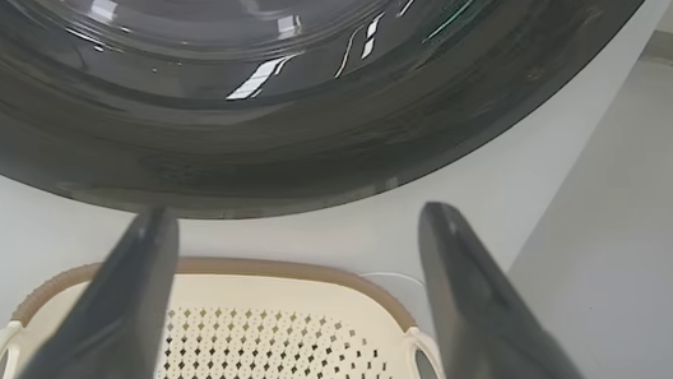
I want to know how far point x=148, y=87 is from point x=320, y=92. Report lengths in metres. 0.099
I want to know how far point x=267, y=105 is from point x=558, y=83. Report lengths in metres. 0.161
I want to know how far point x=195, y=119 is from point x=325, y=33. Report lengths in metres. 0.092
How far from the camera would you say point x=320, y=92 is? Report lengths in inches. 13.7
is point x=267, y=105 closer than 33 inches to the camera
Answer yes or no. yes
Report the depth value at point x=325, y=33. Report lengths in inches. 14.3
